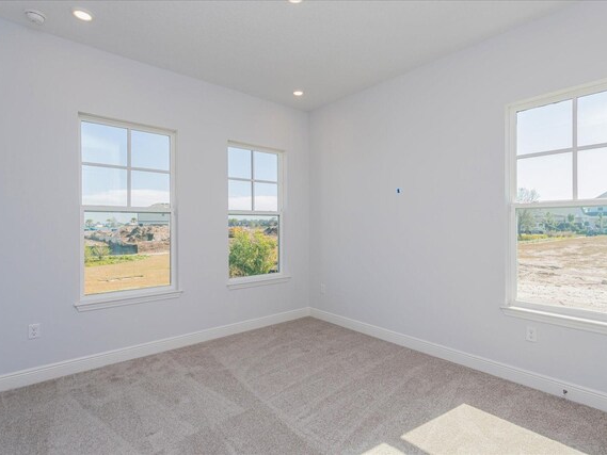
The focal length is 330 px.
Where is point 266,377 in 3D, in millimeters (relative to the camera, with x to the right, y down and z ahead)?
(-308, 1250, 2786)

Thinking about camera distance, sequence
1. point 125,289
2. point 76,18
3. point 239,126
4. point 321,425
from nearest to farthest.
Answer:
1. point 321,425
2. point 76,18
3. point 125,289
4. point 239,126

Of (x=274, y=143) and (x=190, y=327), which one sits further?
(x=274, y=143)

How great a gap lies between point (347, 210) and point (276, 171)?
1.09 m

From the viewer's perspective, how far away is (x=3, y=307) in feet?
8.60

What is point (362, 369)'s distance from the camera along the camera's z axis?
2923 mm

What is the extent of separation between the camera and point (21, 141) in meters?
2.69

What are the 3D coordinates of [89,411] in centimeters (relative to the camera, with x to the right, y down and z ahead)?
(-146, 126, 231)

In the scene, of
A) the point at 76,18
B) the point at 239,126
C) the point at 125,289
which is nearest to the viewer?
the point at 76,18

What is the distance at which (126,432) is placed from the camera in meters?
2.08

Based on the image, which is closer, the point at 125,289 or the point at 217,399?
the point at 217,399

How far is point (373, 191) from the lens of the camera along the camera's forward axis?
3.79 meters

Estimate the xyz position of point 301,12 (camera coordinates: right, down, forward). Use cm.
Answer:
(-1, -160, 249)

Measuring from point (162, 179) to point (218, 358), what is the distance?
1875 mm

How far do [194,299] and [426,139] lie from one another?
291 cm

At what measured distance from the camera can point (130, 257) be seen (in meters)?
3.30

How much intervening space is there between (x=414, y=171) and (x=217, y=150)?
7.05 ft

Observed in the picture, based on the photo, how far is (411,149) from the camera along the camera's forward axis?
3.39 m

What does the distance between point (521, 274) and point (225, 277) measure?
2914mm

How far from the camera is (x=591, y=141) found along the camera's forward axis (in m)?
2.35

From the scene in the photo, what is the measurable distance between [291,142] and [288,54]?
1.45m

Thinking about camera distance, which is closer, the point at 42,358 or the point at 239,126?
the point at 42,358

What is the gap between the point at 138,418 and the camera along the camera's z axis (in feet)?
7.29
